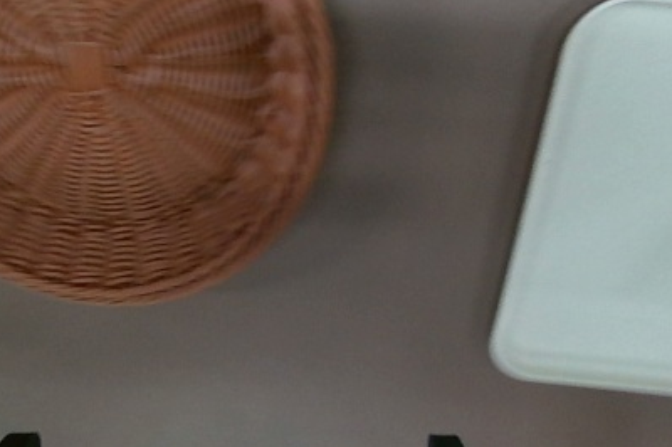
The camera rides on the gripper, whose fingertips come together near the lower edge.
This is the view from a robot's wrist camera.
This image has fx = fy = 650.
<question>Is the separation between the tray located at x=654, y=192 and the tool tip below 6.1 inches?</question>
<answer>no</answer>
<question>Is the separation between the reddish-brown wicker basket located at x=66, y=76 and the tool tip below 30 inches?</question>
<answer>yes</answer>
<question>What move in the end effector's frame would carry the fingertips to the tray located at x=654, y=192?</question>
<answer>9.6 inches to the right, 1.5 inches up and 10.0 inches forward</answer>
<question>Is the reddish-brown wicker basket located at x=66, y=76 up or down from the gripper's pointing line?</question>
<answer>up</answer>
